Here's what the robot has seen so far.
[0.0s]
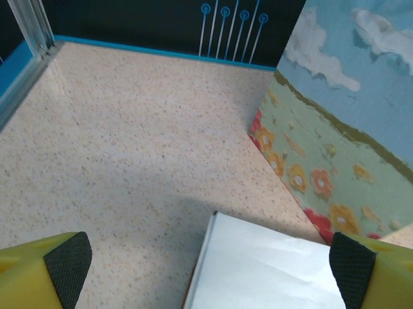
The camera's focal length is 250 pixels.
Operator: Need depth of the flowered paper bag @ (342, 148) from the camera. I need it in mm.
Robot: 252
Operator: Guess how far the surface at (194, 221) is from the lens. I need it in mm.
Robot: 301
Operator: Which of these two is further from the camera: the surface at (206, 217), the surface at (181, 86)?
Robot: surface at (181, 86)
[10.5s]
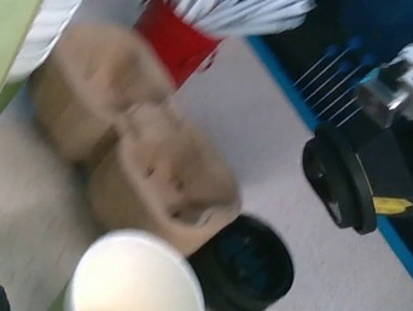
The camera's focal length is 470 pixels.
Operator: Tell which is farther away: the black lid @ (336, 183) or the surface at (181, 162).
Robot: surface at (181, 162)
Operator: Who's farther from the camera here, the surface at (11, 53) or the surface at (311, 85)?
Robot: surface at (311, 85)
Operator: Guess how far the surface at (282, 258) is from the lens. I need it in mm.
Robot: 457
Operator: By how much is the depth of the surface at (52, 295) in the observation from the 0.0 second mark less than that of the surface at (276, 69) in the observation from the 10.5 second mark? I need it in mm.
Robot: 779
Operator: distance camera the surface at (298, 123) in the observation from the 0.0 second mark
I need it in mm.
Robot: 295
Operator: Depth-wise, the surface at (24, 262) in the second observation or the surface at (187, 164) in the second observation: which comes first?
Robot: surface at (24, 262) in the second observation
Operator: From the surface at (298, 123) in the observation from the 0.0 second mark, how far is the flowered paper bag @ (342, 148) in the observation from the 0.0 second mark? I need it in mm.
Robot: 60
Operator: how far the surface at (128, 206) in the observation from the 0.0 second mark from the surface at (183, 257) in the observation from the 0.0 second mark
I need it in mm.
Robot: 88
